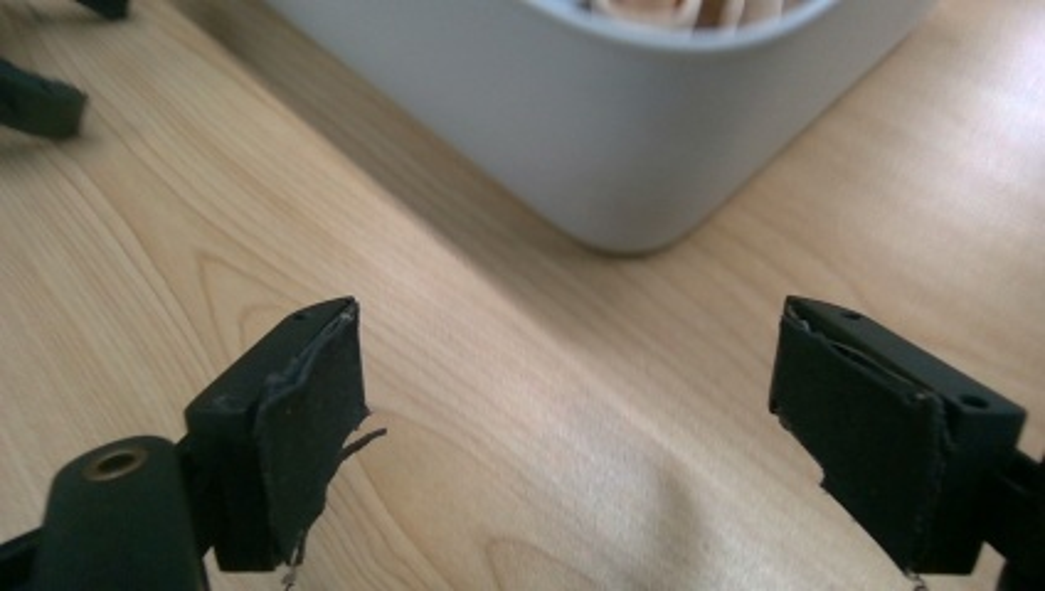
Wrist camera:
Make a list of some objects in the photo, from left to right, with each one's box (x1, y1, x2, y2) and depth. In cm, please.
1. light wooden object: [0, 0, 1045, 589]; 14.5 cm
2. black plastic part: [32, 436, 207, 591]; 6.2 cm
3. black plastic part: [182, 298, 370, 571]; 7.4 cm
4. black plastic part: [769, 298, 1025, 574]; 7.9 cm

